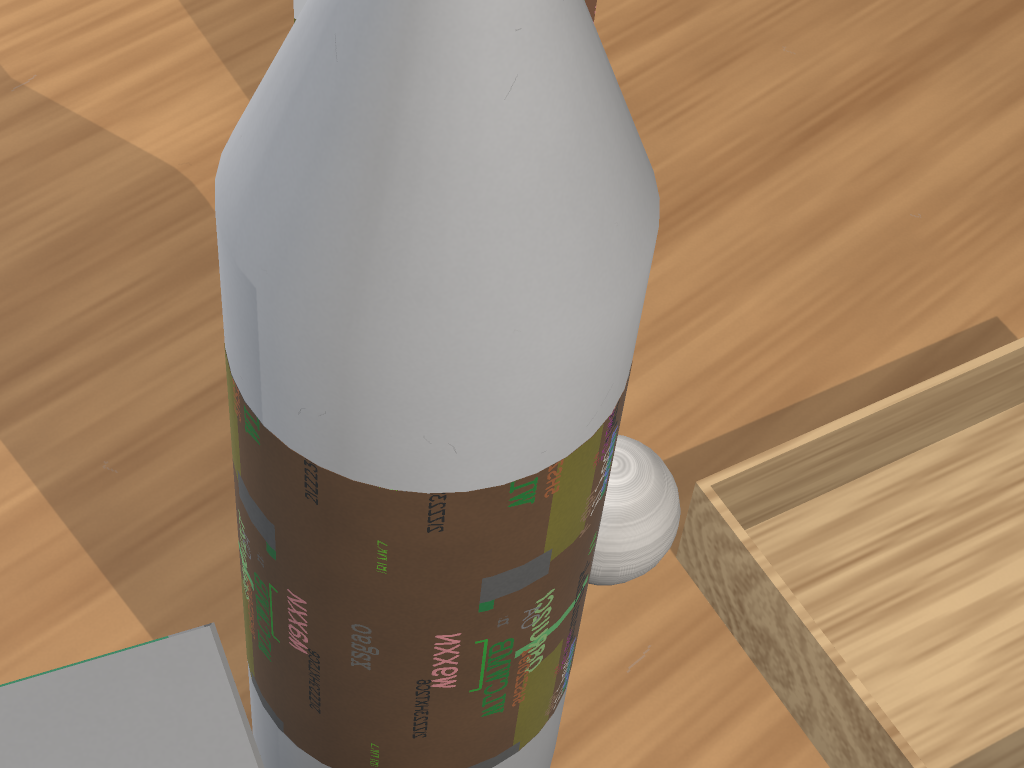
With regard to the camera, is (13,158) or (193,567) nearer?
(193,567)

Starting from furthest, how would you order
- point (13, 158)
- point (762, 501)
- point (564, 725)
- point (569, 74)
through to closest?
point (13, 158), point (762, 501), point (564, 725), point (569, 74)

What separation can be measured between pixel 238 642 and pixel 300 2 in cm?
18.5

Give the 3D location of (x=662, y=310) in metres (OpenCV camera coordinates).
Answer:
(0.046, -0.022, 0.545)

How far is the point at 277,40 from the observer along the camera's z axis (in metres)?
0.610

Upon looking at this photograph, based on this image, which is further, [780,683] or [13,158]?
[13,158]

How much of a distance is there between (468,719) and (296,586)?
5.3 cm

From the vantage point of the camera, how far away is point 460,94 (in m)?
0.264

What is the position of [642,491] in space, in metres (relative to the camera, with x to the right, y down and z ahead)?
(0.033, 0.027, 0.455)

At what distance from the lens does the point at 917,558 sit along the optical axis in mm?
491

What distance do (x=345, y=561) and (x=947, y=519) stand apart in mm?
226

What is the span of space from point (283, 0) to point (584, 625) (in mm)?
267

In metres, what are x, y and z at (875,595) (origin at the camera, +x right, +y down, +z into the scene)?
(0.097, 0.057, 0.482)

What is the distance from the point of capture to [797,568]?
0.486 m

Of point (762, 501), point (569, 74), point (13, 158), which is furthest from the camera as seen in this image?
point (13, 158)

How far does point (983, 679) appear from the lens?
0.468 m

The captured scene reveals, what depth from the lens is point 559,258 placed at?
28.2 cm

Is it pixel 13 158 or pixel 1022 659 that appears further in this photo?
pixel 13 158

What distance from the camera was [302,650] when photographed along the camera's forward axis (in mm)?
366

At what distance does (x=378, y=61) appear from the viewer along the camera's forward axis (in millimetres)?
264

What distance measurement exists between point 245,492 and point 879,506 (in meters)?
0.218

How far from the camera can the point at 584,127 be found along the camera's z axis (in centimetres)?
27.8

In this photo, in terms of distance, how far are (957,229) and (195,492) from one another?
258 mm
